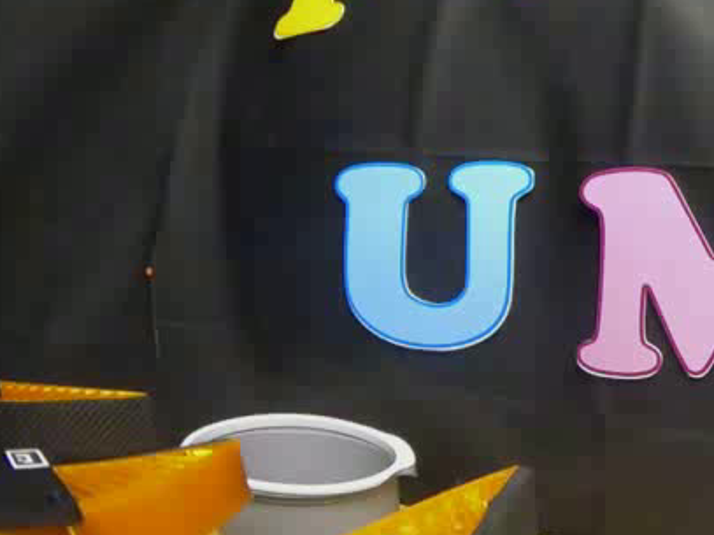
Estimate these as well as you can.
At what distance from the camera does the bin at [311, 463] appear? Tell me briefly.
Estimated at 63.8 centimeters.
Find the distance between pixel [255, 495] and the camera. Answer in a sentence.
The camera is 45.0 centimeters from pixel [255, 495].
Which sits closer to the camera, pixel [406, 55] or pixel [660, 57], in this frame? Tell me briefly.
Pixel [660, 57], I think.
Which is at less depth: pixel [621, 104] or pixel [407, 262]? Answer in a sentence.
It's pixel [621, 104].
